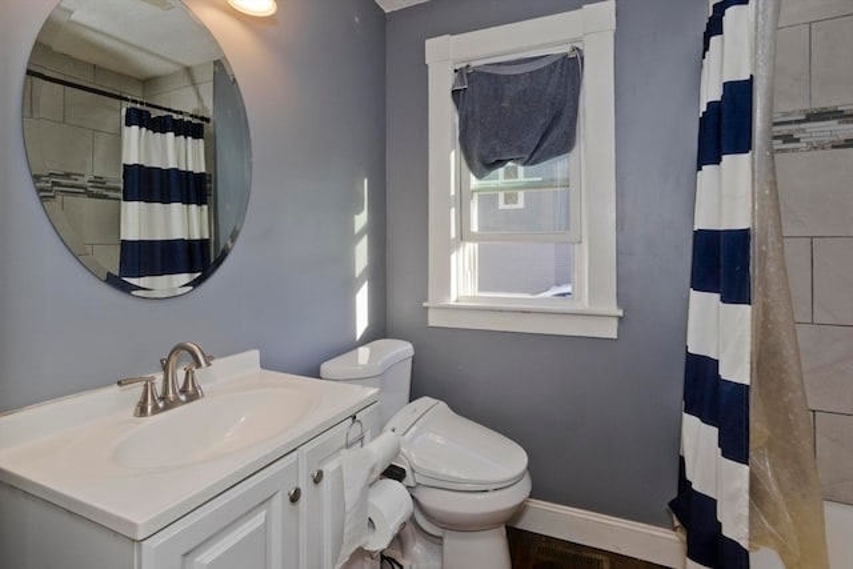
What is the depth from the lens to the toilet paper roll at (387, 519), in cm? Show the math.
Opposite edges: (389, 479), (381, 551)
Real span across the line of sight ≈ 19.5 cm
Span in the image = √((389 - 381)² + (551 - 479)²) = 72 px
Focal length ≈ 420 px
Depth = focal length × real span / span in the image = 420 × 19.5 / 72 = 113.8 cm
